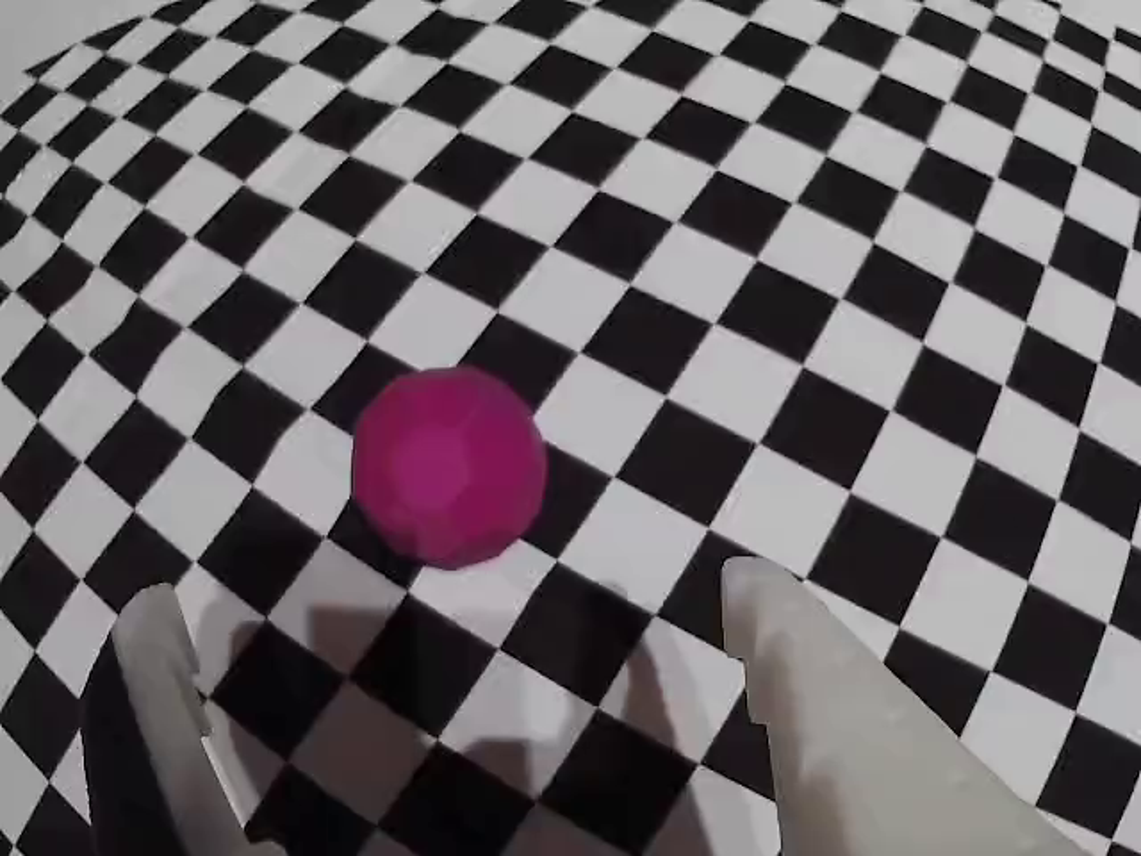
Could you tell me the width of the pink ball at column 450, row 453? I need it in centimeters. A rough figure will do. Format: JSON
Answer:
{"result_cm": 3}
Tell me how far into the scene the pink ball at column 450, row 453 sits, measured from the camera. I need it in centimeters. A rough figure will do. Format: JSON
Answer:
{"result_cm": 15}
